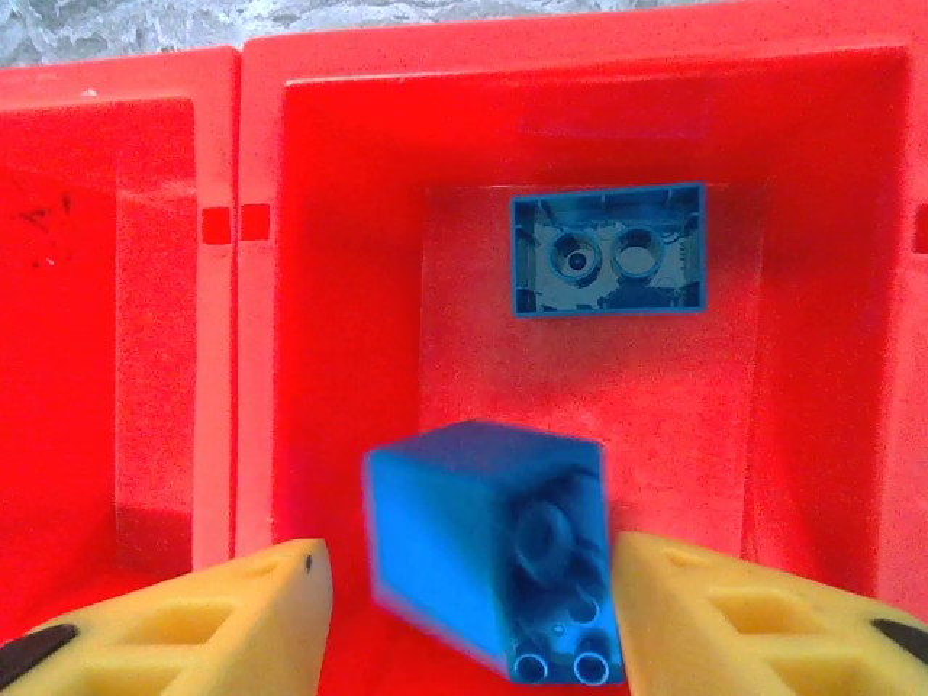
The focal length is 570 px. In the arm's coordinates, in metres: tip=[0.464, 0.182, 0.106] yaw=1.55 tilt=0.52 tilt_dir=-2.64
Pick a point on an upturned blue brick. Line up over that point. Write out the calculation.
Upturned blue brick: at (608, 250)
Spot straight below the gripper: (543, 466)
Error right in the image ~ 0.021 m
Error up in the image ~ 0.060 m
Image right, in the arm's axes = (cos(yaw), sin(yaw)) = (cos(1.55), sin(1.55)) = (0.021, 1.000)
Image up, in the arm's axes = (-sin(yaw), cos(yaw)) = (-1.000, 0.021)
Move = error right * image right + error up * image up = 0.021 * (0.021, 1.000) + 0.060 * (-1.000, 0.021) = (-0.060, 0.022) m
New position = tip + move = (0.464, 0.182) + (-0.060, 0.022) = (0.404, 0.204) m
Length of the move = sqrt((-0.060)**2 + 0.022**2) = 0.064 m
Lined up already (within 0.02 m)? 0.064 >= 0.02, so no
